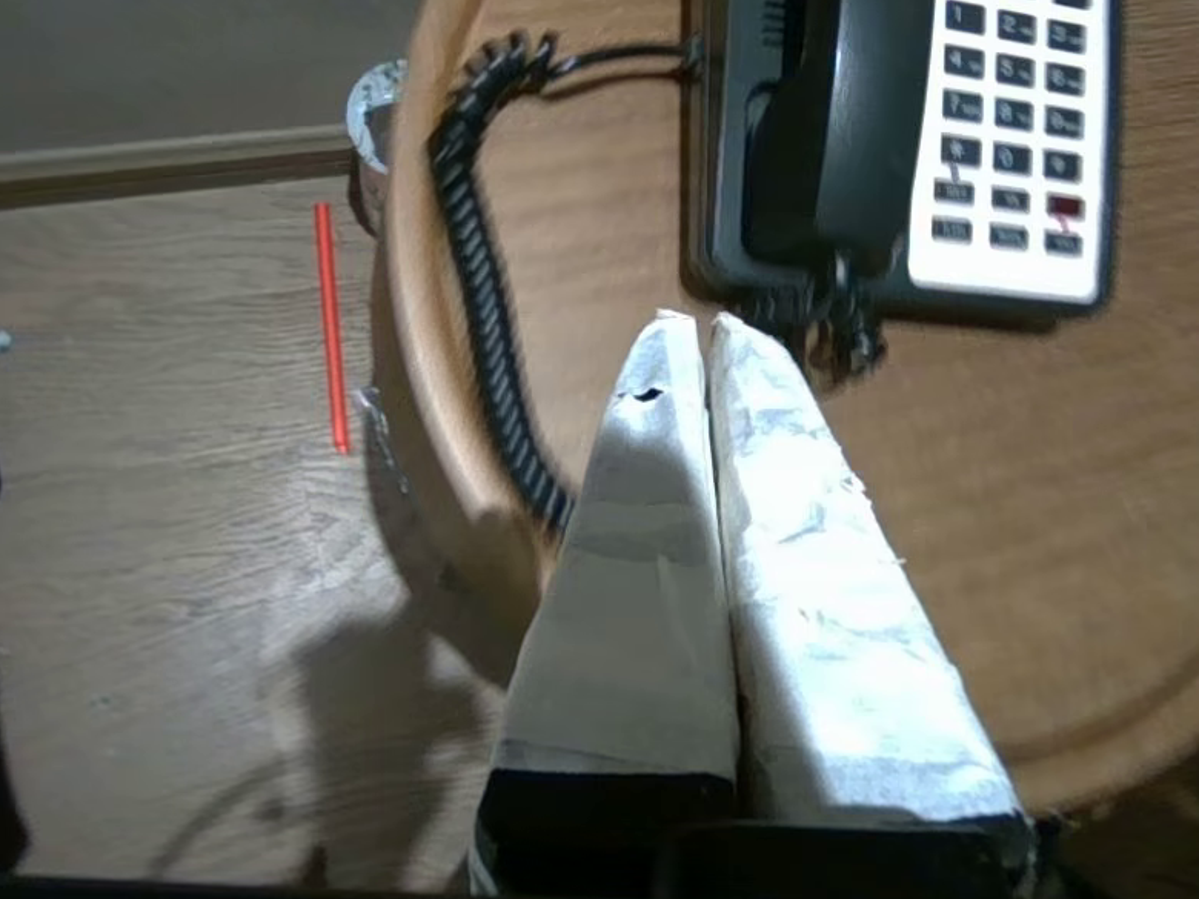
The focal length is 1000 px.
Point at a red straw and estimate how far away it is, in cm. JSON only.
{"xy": [322, 209], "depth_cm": 93.6}
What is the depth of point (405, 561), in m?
0.91
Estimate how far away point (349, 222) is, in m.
0.94
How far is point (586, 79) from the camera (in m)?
0.34
